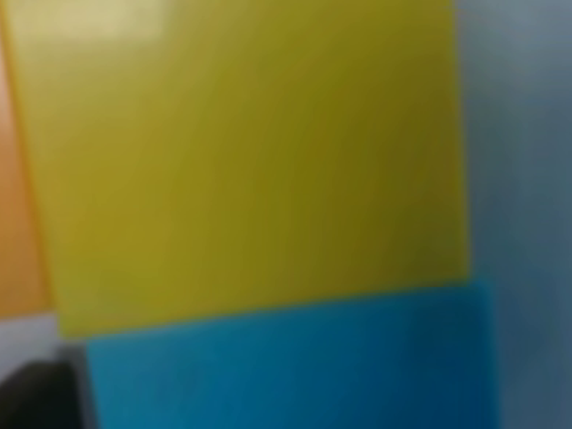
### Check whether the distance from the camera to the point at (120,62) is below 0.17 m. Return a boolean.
true

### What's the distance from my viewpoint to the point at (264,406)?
I'd say 0.099 m.

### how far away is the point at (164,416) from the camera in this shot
The depth is 0.099 m.

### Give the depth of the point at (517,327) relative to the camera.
The point at (517,327) sits about 0.131 m away.

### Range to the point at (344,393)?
0.099 m, roughly.

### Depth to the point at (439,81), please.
About 0.090 m.

